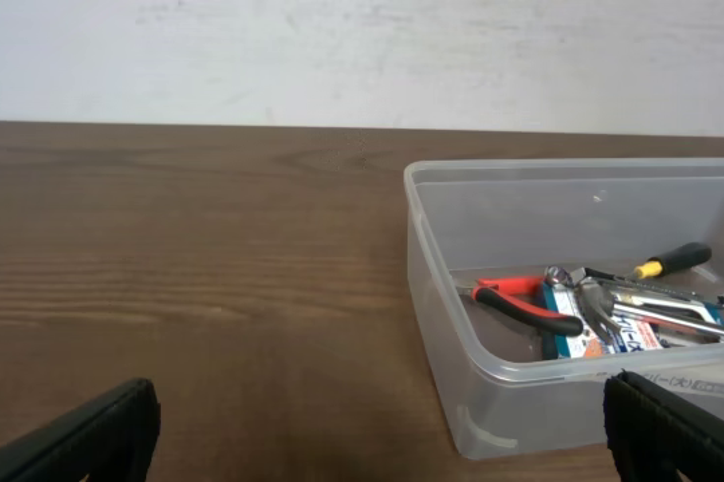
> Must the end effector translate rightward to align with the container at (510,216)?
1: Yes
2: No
1
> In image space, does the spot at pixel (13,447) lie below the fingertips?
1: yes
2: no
1
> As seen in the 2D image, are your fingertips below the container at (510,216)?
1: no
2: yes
2
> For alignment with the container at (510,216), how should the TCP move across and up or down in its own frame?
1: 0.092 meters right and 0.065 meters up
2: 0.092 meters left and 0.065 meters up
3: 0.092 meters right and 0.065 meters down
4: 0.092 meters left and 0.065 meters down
3
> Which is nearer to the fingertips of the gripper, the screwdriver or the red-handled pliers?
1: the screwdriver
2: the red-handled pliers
2
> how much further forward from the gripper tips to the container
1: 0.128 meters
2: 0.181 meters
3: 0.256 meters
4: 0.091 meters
3
